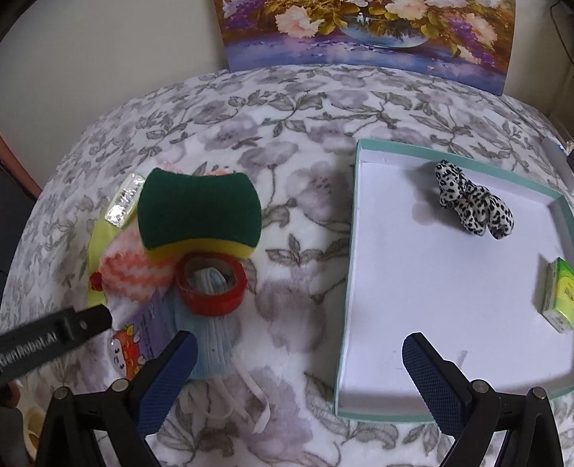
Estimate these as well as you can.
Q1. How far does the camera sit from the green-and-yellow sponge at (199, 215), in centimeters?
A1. 17.3 cm

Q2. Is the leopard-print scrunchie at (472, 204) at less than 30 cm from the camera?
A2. yes

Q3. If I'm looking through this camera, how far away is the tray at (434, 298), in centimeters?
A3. 16.2 cm

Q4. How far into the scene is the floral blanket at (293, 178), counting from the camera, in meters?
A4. 0.244 m

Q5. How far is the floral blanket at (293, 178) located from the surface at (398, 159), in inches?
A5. 4.3 in

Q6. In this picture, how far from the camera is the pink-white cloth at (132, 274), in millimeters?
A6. 168 mm

